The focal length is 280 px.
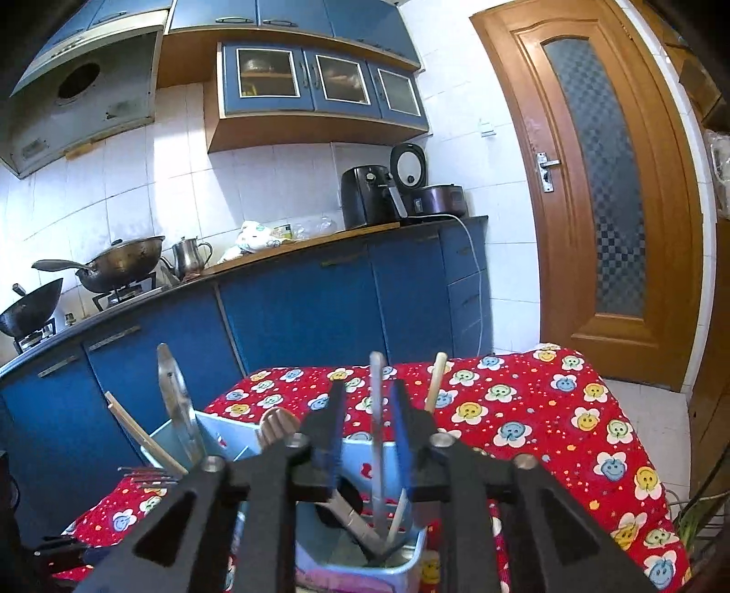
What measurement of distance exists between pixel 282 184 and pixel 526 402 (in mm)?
1256

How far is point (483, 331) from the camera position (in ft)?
4.571

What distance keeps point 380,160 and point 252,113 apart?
34.71 inches

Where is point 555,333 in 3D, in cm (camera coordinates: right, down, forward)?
(91.2, 8.1, 112.3)

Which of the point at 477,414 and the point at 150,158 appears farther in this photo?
the point at 150,158

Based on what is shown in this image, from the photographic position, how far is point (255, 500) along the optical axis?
5.3 cm

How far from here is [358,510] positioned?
14.4 centimetres

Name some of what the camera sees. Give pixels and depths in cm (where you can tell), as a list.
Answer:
- dark wok (123, 262)
- air fryer (370, 196): 106.5 cm
- range hood (87, 91)
- wooden door (607, 192)
- metal kettle (192, 256): 86.2 cm
- rice cooker (440, 199): 118.6 cm

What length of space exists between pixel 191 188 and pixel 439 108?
1.301m

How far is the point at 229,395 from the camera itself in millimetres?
412

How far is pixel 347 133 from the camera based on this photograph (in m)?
1.166

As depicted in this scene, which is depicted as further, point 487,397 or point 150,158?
point 150,158

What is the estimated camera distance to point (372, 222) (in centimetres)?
108.3

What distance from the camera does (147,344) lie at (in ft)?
1.612

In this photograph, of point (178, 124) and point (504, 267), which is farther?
point (504, 267)

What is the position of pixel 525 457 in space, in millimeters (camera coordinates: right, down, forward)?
(49, 43, 68)

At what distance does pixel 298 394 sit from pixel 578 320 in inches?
48.82

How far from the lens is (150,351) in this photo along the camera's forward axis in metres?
0.498
